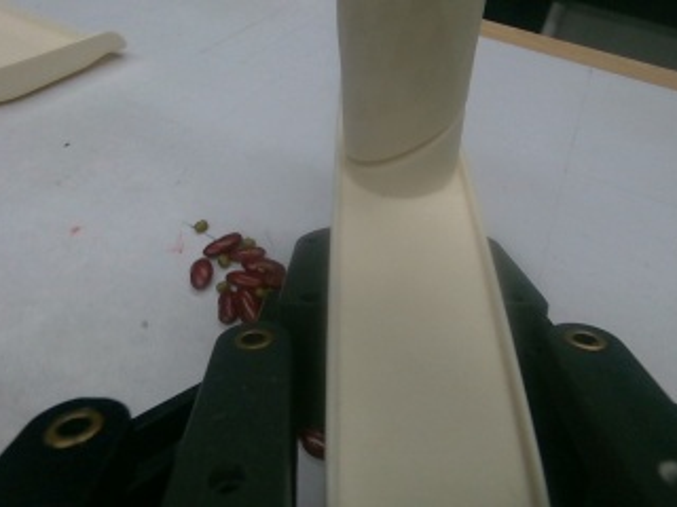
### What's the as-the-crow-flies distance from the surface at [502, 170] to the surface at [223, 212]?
14.5cm

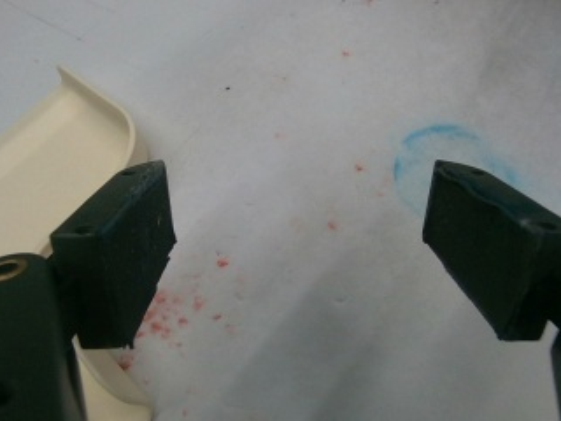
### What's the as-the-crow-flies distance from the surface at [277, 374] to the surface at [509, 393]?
7.1cm

